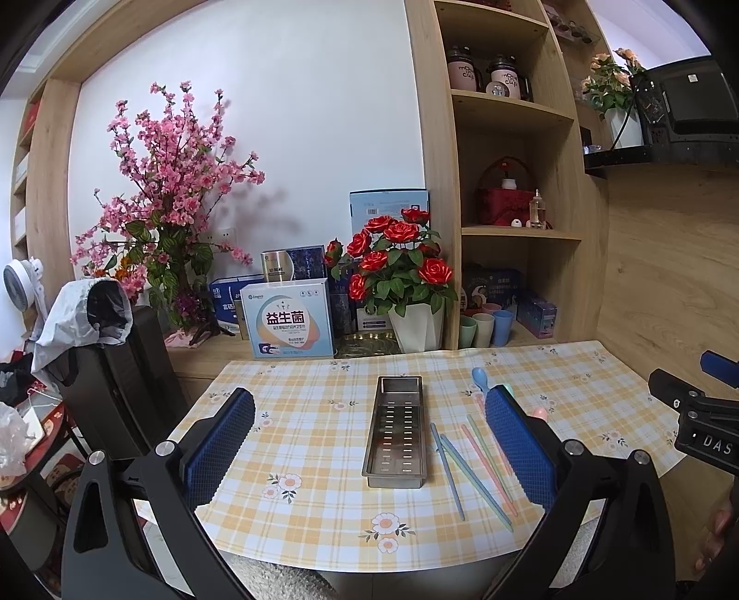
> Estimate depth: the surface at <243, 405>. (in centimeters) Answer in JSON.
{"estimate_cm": 10.1}
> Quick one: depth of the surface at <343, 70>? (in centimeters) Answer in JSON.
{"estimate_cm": 82.2}
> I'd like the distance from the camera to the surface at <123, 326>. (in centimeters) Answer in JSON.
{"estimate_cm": 54.9}
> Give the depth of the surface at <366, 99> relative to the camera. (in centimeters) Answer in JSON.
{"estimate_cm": 86.8}
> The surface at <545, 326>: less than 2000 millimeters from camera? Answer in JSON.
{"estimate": true}
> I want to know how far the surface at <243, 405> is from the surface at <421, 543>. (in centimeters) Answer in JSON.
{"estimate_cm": 35.0}
